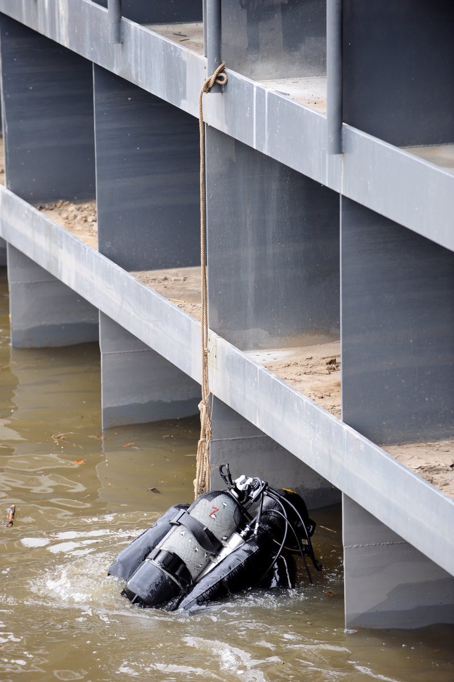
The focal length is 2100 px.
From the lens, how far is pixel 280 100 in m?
12.5

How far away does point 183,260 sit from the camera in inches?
773

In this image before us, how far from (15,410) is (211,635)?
855 centimetres

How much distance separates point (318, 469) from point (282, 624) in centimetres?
101

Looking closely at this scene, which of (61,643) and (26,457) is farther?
(26,457)

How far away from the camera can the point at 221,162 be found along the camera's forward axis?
1457cm

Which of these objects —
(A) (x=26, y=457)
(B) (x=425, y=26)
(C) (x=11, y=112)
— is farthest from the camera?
(C) (x=11, y=112)

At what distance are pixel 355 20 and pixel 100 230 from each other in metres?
8.14

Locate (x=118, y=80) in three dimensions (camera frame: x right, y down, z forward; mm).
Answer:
(-952, -2285, 18481)

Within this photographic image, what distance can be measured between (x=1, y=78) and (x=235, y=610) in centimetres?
1093

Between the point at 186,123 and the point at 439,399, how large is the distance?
7.06 m

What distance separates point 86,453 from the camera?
18.9 m

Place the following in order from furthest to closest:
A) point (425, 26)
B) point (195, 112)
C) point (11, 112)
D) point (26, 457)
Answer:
point (11, 112) > point (26, 457) > point (195, 112) > point (425, 26)

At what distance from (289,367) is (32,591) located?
2.40m

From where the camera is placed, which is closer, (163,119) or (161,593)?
(161,593)

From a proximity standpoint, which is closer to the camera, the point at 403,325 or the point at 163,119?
the point at 403,325

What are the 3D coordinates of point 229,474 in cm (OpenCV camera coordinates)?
(2, 89, 1405)

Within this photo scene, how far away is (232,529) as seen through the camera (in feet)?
44.4

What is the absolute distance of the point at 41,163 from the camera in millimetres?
23223

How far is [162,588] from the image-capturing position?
42.7 feet

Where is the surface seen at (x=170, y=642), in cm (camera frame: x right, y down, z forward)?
(-33, 179, 1251)

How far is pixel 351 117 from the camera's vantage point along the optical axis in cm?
1139

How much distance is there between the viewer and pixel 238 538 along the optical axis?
13.4m
